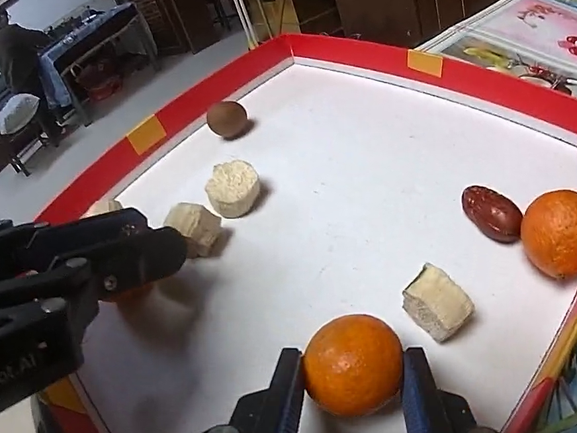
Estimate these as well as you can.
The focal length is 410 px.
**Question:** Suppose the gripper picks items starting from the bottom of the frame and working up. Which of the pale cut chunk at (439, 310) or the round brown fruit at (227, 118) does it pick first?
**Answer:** The pale cut chunk

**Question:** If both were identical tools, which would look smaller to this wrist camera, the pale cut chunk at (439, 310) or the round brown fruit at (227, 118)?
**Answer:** The round brown fruit

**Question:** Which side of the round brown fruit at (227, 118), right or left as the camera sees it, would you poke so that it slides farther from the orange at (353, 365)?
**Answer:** Right

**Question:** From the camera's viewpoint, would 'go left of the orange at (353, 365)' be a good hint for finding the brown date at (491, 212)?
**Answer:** No

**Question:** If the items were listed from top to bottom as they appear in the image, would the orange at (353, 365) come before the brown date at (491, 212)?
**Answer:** No

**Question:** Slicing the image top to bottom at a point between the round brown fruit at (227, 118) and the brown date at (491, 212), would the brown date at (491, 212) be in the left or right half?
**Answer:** Right

